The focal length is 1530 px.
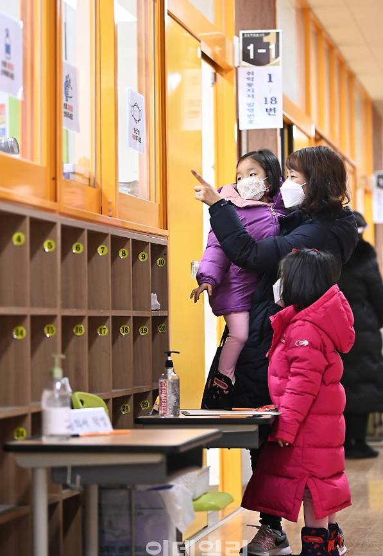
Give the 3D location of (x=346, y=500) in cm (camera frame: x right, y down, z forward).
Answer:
(59, 84, 583)

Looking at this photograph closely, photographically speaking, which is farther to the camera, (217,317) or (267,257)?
(217,317)

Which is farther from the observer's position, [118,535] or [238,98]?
[238,98]

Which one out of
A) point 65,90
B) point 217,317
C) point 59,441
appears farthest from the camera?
point 217,317

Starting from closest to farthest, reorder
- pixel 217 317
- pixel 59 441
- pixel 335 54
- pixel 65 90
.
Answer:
pixel 59 441 < pixel 65 90 < pixel 217 317 < pixel 335 54

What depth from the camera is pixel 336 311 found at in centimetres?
567

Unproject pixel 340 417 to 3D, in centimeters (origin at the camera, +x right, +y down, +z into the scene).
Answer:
(57, 53, 581)

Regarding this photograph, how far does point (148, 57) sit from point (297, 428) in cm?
184

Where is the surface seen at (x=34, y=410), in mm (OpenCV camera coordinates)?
(-456, 385, 4463)

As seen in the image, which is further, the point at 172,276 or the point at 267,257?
the point at 172,276

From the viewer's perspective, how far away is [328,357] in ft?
18.6

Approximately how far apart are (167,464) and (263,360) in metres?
1.83

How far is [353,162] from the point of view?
1693cm

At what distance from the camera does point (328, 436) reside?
5660mm

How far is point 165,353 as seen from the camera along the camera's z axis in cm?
621

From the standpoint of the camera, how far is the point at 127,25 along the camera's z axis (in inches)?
242

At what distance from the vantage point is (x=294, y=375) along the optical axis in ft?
18.1

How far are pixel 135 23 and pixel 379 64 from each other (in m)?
10.5

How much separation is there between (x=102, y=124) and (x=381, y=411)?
6693mm

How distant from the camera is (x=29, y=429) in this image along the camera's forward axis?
14.5 feet

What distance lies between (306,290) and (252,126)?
335cm

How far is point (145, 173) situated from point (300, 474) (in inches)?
59.9

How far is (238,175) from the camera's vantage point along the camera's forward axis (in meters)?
6.30
